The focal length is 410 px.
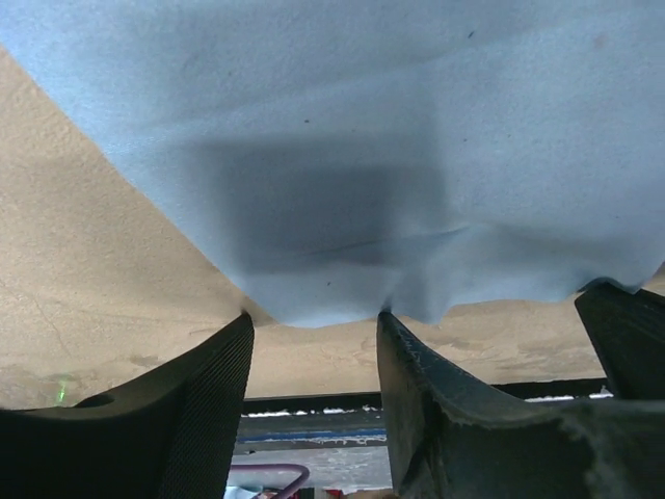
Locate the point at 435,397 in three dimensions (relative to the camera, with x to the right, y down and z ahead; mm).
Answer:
(18, 26, 73)

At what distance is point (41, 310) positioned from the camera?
0.462ft

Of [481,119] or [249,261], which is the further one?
[249,261]

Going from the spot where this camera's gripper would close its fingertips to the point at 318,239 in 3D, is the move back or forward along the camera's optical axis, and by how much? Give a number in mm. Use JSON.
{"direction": "back", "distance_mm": 40}

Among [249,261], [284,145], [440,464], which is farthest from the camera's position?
[249,261]

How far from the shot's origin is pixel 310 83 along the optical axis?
70 mm

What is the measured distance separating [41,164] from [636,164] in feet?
0.421

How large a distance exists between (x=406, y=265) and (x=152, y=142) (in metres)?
0.074

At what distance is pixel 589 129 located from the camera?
0.080m

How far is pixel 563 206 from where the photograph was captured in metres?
0.099

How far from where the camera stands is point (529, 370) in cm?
20.9

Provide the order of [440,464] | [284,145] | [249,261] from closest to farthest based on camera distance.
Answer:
1. [440,464]
2. [284,145]
3. [249,261]

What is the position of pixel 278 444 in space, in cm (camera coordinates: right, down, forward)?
(-4.9, 15.9, 33.6)

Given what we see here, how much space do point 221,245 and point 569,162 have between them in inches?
3.44

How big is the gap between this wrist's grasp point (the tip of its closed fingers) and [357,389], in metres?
0.100

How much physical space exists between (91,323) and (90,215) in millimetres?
71

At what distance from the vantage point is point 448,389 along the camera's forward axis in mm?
78

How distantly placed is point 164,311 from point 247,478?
38.1 cm

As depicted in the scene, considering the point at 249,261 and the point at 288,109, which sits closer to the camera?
the point at 288,109

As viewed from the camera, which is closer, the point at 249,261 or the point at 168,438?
the point at 168,438

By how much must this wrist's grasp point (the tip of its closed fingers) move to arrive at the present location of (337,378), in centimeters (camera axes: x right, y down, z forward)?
(0.8, 4.2, 6.6)

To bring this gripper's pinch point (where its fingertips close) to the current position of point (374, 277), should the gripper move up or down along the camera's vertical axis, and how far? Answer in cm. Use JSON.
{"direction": "up", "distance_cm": 1.8}

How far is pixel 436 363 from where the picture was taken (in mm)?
94

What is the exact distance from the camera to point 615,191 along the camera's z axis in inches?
3.74

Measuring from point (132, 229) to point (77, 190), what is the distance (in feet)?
0.053

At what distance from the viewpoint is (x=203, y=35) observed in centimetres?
6.3

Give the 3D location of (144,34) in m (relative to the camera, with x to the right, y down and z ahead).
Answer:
(-0.030, -0.034, 0.063)
